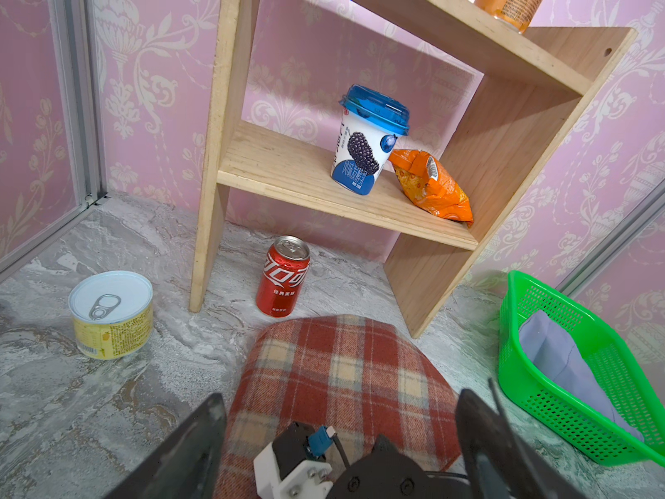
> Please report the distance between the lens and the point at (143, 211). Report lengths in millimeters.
550 mm.
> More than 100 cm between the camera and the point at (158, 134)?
No.
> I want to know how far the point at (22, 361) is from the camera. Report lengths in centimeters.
30.8 cm.
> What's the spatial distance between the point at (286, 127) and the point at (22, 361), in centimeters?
46.8 cm.
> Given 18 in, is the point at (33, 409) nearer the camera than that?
Yes.
